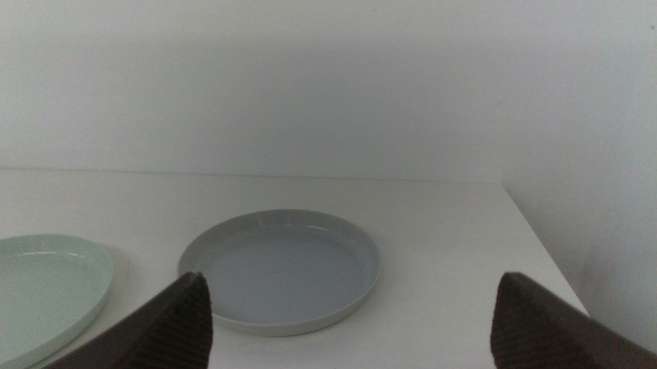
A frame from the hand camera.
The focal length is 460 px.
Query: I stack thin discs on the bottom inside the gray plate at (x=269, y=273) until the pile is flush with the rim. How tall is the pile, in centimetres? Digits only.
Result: 1.7
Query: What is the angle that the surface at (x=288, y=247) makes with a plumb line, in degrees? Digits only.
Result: 90
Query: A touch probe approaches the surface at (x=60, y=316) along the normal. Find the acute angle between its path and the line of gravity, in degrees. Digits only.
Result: 1
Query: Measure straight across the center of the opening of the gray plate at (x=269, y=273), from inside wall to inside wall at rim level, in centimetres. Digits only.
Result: 17.2
